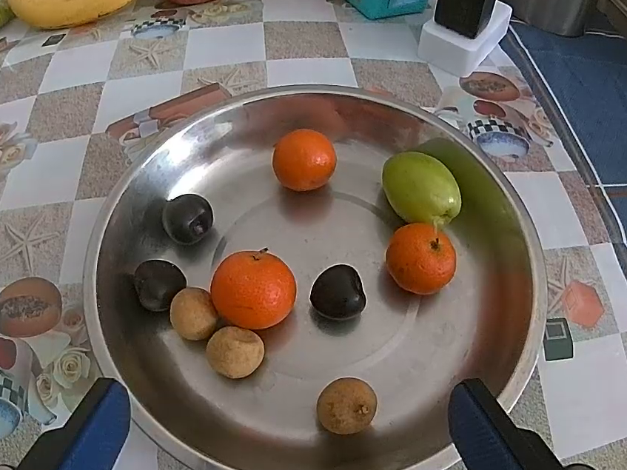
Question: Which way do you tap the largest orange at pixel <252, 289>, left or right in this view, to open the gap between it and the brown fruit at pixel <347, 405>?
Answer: Left

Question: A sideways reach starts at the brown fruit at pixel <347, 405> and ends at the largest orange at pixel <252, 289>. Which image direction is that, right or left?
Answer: Left

